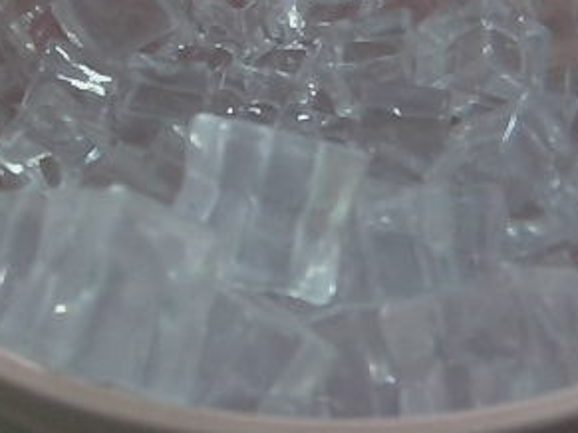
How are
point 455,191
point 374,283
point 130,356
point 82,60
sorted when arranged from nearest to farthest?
point 130,356 → point 374,283 → point 455,191 → point 82,60

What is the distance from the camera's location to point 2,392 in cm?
11.2

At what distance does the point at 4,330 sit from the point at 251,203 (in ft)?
0.130

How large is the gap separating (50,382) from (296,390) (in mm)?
36

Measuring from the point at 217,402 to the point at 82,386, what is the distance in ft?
0.074

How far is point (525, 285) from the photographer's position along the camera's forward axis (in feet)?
0.435

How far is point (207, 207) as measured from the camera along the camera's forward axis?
0.441 feet

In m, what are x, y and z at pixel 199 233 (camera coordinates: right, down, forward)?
(-0.012, 0.002, 0.128)

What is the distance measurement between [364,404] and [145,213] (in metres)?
0.040

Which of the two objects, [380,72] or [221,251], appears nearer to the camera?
[221,251]

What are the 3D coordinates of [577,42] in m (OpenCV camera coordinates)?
(0.065, -0.039, 0.211)

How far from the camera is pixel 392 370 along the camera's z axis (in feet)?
0.436

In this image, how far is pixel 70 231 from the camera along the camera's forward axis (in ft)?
0.396

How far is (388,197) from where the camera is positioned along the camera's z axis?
0.146m

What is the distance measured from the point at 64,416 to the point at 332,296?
0.148 feet

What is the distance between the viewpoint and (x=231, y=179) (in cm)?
13.5

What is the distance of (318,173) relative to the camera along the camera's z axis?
0.138 m

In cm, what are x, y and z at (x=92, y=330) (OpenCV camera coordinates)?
(-2.5, 1.4, 11.7)

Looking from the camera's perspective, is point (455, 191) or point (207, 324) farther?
point (455, 191)

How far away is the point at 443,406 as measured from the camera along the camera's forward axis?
0.129 metres

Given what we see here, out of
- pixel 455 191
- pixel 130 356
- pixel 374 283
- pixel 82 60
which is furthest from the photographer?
pixel 82 60

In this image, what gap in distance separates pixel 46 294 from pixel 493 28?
0.125 metres

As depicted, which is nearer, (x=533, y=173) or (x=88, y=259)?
(x=88, y=259)
